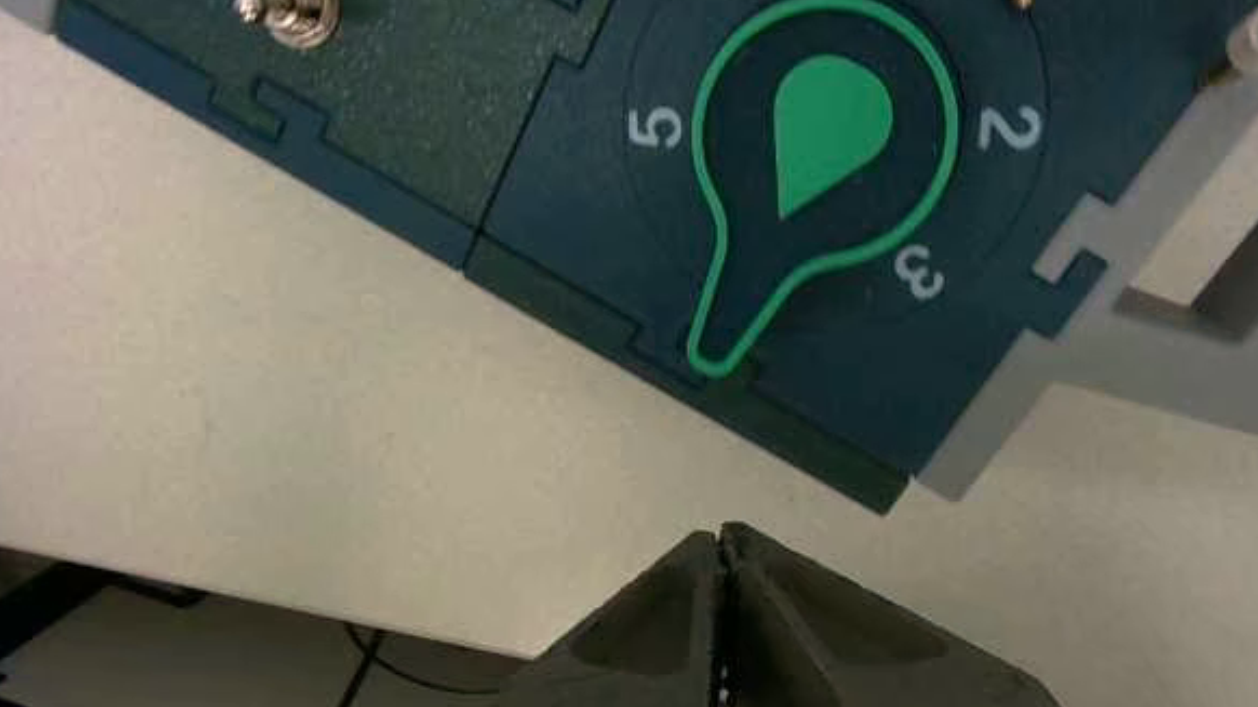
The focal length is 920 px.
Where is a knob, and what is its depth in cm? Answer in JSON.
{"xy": [809, 139], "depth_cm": 14.4}
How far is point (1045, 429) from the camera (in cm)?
26.5
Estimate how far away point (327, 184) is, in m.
0.187
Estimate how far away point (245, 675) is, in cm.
55.5
